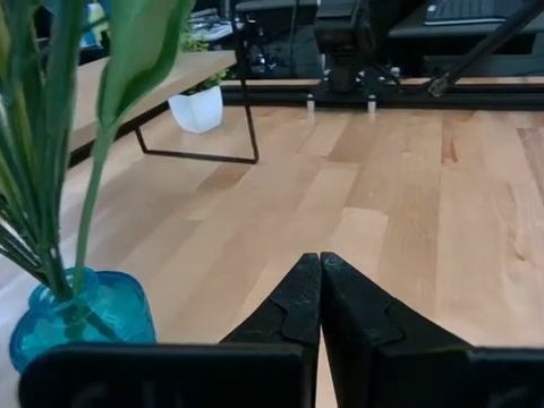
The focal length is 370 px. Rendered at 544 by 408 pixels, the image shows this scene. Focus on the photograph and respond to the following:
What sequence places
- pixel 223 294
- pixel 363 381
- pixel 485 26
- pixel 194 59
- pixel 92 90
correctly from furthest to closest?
pixel 485 26
pixel 194 59
pixel 92 90
pixel 223 294
pixel 363 381

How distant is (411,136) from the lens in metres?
0.521

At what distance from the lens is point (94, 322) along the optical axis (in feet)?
0.610

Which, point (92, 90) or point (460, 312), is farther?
point (92, 90)

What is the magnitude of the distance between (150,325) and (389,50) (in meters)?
0.874

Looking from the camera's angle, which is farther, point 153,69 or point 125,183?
point 125,183

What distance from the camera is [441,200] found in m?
0.382

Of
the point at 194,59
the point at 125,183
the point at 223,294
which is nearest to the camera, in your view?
the point at 223,294

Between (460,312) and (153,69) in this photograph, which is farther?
(460,312)

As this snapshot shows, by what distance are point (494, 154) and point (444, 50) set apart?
0.483m

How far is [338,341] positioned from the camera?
80 millimetres

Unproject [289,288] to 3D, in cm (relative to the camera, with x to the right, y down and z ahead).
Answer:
(0.4, 1.8, 8.0)

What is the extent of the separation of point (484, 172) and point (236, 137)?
1.162ft

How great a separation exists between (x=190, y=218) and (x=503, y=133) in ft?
1.421

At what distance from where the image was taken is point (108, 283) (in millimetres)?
202

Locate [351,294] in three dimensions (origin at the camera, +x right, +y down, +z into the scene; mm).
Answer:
(17, 19, 77)

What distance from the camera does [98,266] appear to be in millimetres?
355

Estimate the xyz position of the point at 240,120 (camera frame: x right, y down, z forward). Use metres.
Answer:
(-0.055, -0.146, 0.647)

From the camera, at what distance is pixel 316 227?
369mm

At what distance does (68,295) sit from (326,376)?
161 mm

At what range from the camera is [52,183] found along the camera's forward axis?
0.501 ft

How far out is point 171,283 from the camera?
1.062ft

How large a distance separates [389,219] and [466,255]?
0.079m
